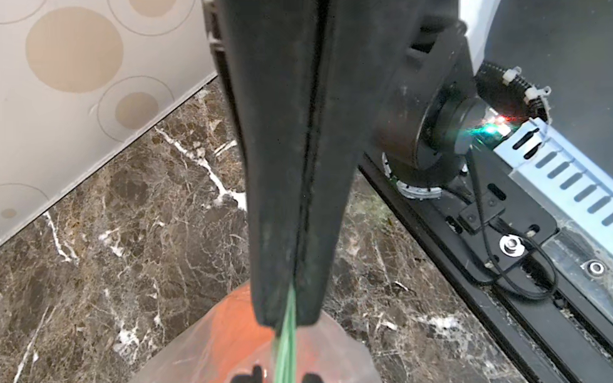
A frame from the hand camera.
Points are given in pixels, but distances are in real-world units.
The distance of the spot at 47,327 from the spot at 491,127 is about 18 in.
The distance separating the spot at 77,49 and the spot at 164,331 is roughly 12 in.
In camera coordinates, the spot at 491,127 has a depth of 14 in.
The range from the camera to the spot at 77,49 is 18 in.
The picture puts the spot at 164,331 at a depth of 15 in.
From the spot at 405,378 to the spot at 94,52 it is 18 in.
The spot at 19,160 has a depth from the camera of 20 in.
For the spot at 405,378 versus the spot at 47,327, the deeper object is the spot at 47,327.
